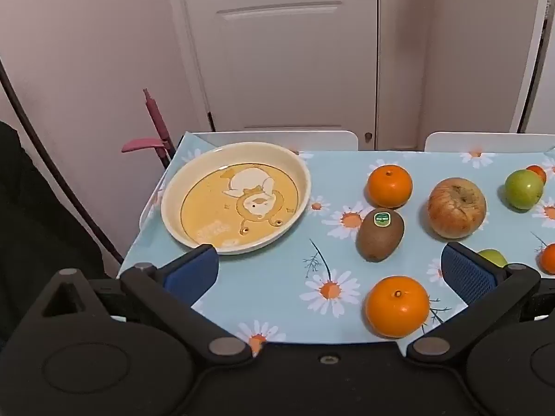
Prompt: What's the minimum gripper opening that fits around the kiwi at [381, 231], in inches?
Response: ~1.9 in

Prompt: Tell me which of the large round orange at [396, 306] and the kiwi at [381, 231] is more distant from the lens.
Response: The kiwi

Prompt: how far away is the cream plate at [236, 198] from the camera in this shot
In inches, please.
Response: ~18.4 in

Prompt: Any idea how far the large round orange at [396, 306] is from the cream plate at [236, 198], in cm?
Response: ~27.0 cm

